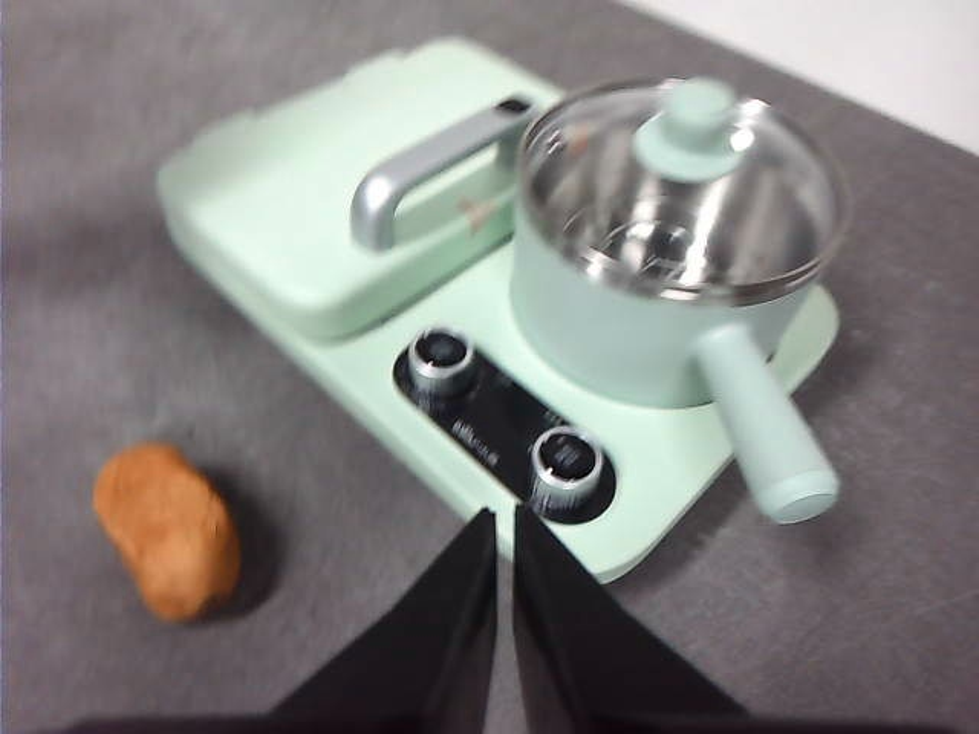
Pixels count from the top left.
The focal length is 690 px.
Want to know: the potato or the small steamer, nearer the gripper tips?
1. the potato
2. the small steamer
2.
